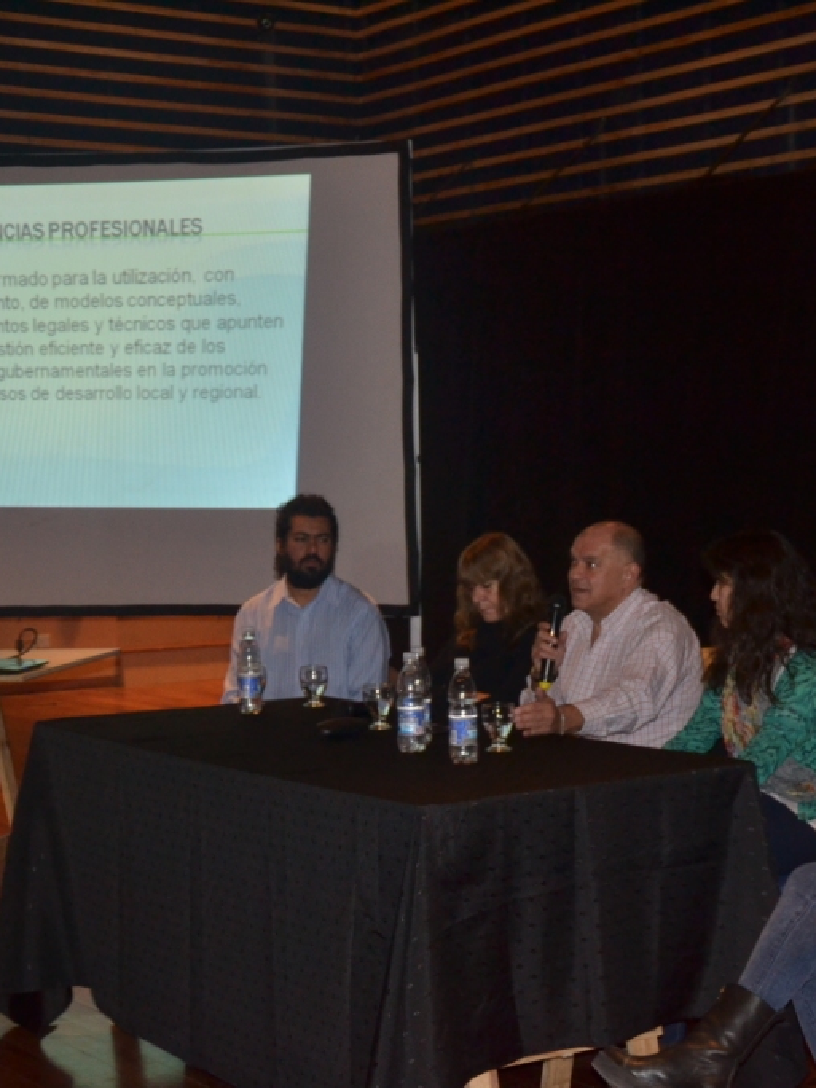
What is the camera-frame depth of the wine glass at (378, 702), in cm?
533.7
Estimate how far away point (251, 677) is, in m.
5.630
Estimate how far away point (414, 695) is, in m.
4.904
